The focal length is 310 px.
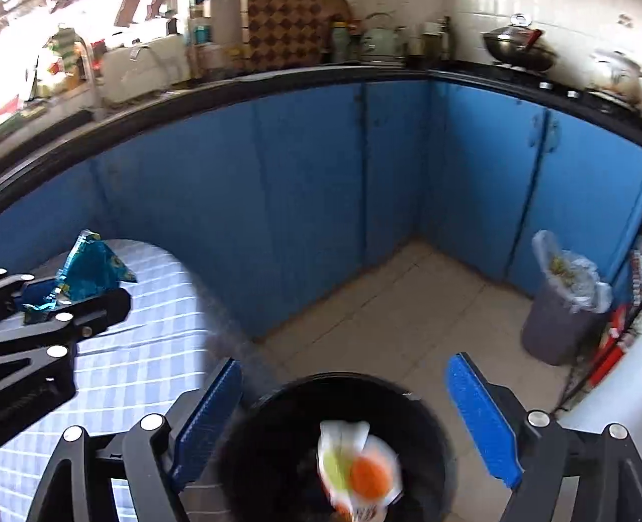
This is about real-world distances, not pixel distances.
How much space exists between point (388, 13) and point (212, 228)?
46.31 inches

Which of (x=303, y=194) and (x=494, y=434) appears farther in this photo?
(x=303, y=194)

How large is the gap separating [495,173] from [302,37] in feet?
2.81

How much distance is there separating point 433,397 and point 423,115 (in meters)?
0.96

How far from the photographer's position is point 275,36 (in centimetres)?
88.0

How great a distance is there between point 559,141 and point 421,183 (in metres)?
0.60

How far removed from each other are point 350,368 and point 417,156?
2.624ft

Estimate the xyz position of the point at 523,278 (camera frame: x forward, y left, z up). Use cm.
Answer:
(99.7, -76.8, -6.1)

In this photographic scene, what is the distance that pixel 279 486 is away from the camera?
1.204 ft

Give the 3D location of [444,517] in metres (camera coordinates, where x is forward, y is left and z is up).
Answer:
(0.177, -0.099, -0.215)

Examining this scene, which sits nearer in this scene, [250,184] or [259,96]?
[259,96]

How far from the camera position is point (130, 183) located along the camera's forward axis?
515 millimetres

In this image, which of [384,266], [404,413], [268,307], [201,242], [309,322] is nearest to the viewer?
[404,413]

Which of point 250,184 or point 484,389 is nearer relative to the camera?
point 484,389

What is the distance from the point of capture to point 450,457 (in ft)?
0.73

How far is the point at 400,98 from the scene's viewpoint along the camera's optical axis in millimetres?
892

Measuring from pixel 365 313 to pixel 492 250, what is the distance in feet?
1.80

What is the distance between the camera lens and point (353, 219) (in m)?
1.02

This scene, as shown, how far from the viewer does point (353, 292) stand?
1147mm

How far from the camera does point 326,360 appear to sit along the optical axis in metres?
0.93

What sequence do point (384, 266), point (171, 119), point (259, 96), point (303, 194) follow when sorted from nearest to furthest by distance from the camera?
1. point (171, 119)
2. point (259, 96)
3. point (303, 194)
4. point (384, 266)

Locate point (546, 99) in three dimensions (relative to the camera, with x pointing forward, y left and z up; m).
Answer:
(0.650, -0.658, 0.501)

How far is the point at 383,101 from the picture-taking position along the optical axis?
33.40 inches
